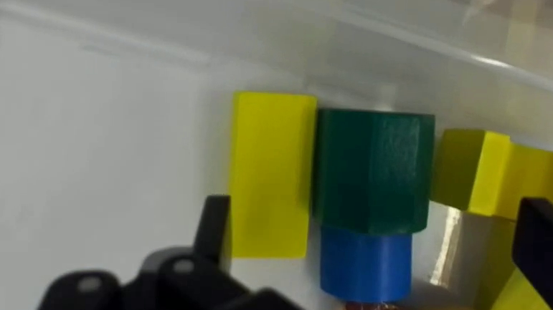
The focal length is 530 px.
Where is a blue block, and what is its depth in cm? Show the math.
Position in the image: (366, 264)
Edge pixels: (320, 263), (411, 270)
Span in the image = √((411 - 320)² + (270 - 263)²) = 91 px
True span ≈ 3.4 cm
Distance from the camera = focal length × true span / span in the image = 530 × 3.4 / 91 = 19.8 cm
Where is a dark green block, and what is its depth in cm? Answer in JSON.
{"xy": [377, 172], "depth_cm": 17.5}
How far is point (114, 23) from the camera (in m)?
0.19
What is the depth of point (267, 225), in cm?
19.1
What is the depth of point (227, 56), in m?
0.20
